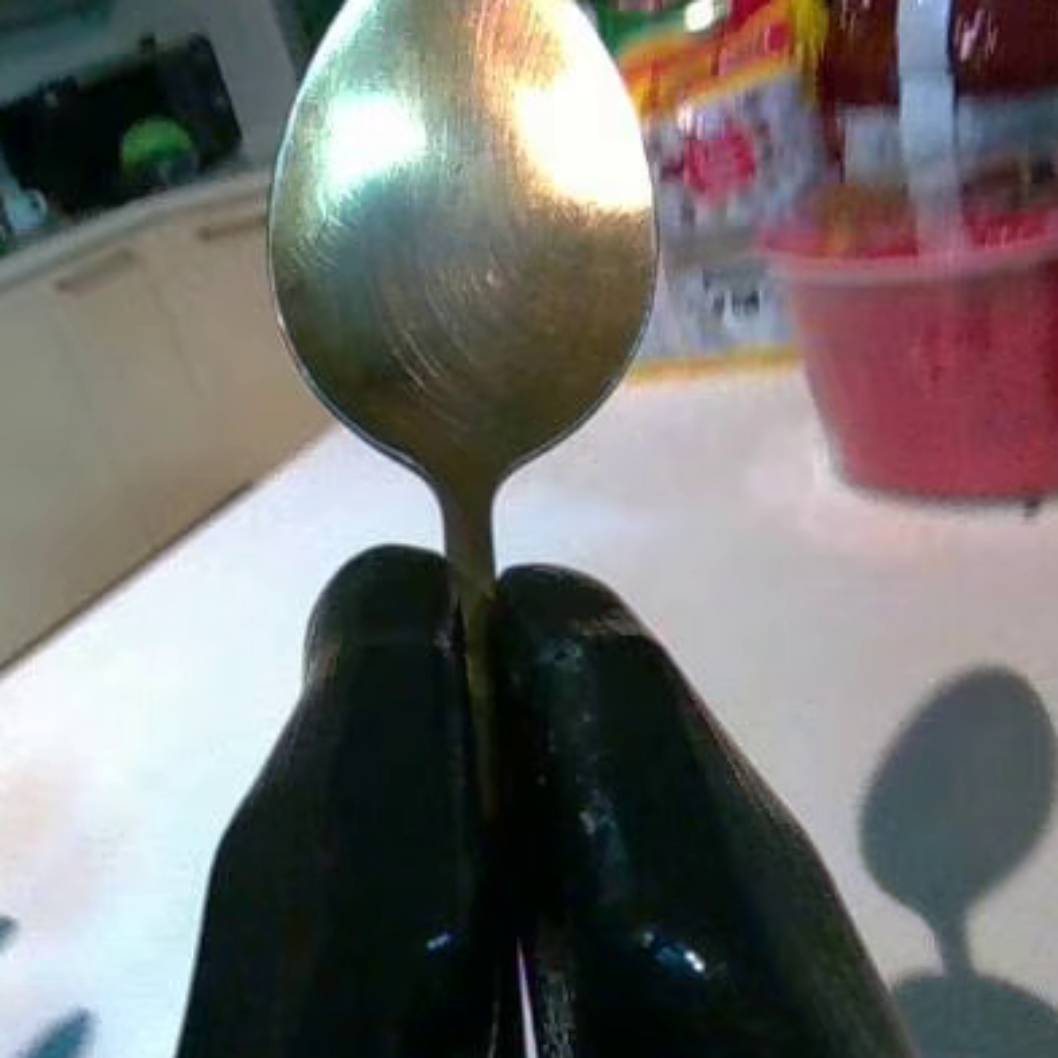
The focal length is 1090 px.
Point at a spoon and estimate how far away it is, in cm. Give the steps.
Pixel: (464, 238)
Edges: (281, 309), (595, 405)
Apparent size = √((595 − 281)² + (405 − 309)²) = 328 px
Actual size ≈ 3.5 cm
Distance = focal length × actual size / apparent size = 1090 × 3.5 / 328 = 11.6 cm
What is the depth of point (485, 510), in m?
0.114
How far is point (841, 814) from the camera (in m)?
0.239
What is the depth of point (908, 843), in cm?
22.6
